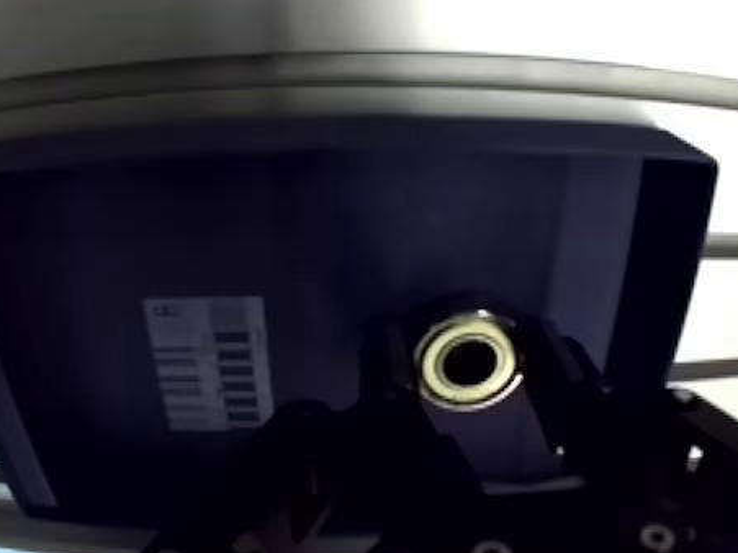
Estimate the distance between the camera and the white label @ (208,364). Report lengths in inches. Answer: 7.3 inches
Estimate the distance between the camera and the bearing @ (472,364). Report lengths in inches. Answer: 7.1 inches
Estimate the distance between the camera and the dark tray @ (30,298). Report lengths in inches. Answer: 6.7 inches
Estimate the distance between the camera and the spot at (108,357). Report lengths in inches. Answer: 7.2 inches
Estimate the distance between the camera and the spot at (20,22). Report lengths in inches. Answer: 5.6 inches
